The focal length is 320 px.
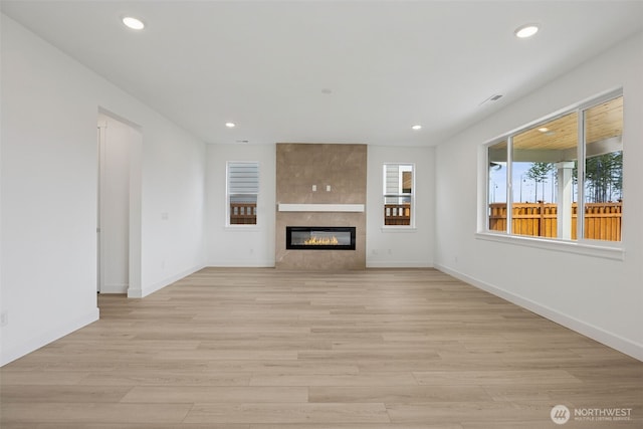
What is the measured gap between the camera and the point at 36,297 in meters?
2.57

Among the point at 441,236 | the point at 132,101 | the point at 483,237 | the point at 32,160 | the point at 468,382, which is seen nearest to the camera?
the point at 468,382

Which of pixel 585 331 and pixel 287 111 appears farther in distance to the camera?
pixel 287 111

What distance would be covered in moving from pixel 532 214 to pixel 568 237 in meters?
0.61

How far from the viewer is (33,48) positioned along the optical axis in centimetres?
256

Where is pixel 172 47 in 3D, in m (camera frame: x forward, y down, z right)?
(2.71, -1.43, -1.28)

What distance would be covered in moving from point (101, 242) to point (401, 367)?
13.8ft

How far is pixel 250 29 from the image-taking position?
2.45 m

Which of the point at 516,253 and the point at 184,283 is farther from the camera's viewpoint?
the point at 184,283

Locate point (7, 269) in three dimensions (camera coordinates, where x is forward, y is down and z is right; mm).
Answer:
(2334, 409, -2323)

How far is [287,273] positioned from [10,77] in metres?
4.53

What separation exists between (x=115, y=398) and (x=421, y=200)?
241 inches

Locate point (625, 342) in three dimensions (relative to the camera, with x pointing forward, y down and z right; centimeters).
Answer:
(253, 102, 244)

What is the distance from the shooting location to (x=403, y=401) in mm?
1868

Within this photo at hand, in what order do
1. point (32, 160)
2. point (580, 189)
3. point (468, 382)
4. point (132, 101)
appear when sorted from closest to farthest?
point (468, 382) → point (32, 160) → point (580, 189) → point (132, 101)

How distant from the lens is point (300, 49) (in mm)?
2740

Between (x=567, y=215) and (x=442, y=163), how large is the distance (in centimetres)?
318

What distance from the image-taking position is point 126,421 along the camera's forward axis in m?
1.67

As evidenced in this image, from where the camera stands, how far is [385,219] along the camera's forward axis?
6.84 m

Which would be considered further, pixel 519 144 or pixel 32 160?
pixel 519 144

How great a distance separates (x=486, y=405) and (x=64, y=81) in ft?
13.7

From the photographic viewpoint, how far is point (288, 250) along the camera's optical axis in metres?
6.54

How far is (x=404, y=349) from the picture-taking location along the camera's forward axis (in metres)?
2.60
